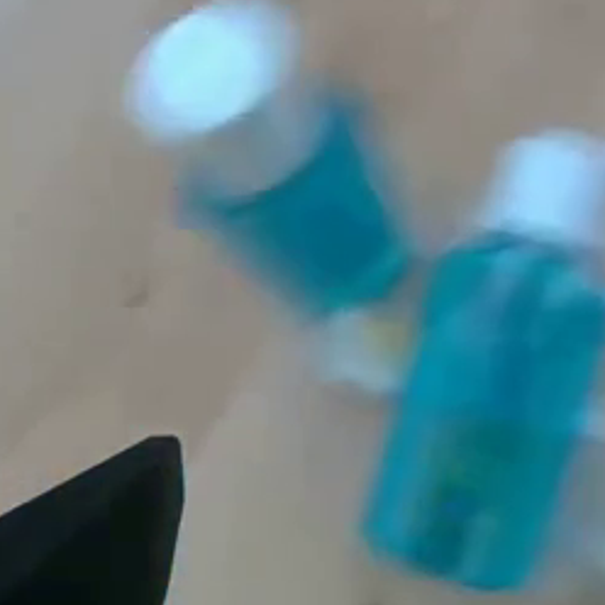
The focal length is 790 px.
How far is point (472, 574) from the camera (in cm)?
15.2
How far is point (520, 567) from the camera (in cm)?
15.7
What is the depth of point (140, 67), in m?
0.226
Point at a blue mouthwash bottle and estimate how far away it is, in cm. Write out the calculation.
Pixel: (515, 318)
Endpoints: (420, 329), (591, 379)
Apparent size = sqrt((591 - 420)^2 + (379 - 329)^2) = 178 px
Actual size ≈ 3.5 cm
Distance from the camera = focal length * actual size / apparent size = 790 * 3.5 / 178 = 15.5 cm
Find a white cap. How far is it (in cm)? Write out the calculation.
Pixel: (223, 108)
Endpoints: (155, 37), (316, 129)
Apparent size = sqrt((316 - 155)^2 + (129 - 37)^2) = 185 px
Actual size ≈ 2.7 cm
Distance from the camera = focal length * actual size / apparent size = 790 * 2.7 / 185 = 11.5 cm
